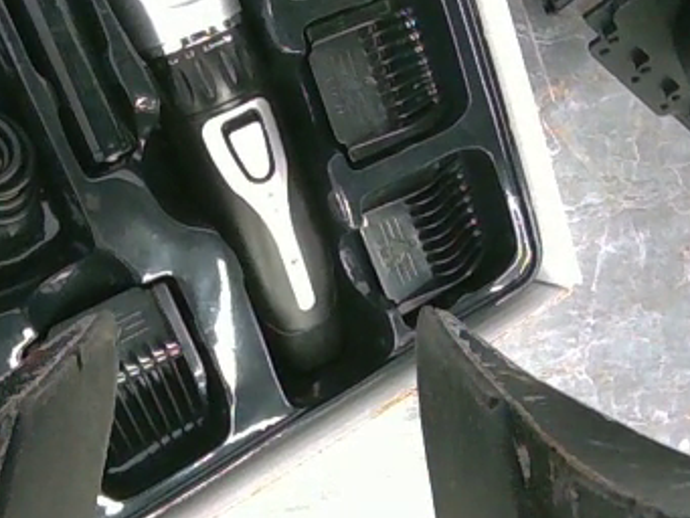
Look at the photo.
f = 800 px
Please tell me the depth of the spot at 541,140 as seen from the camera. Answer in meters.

I'd say 0.293 meters.

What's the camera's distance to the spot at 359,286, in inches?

11.1 inches or so.

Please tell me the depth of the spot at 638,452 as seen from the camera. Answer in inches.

3.4 inches.

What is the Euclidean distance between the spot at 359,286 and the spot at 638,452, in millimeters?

Approximately 197 millimeters.

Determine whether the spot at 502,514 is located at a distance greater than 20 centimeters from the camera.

No.

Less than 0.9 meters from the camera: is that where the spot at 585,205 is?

Yes.

